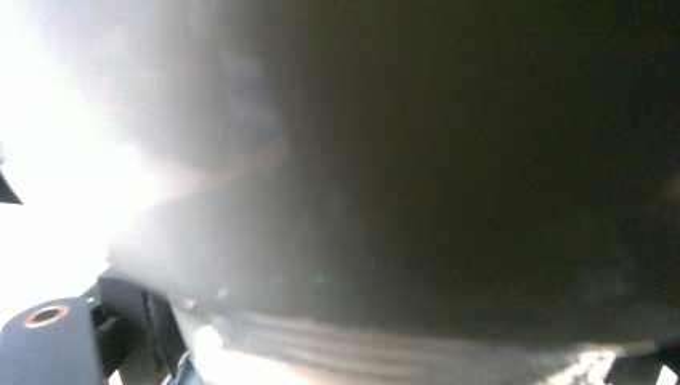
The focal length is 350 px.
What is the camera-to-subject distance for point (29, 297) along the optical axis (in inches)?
11.12

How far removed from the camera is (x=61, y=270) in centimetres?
31.1

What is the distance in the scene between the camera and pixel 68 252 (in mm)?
331

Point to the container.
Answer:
(400, 199)
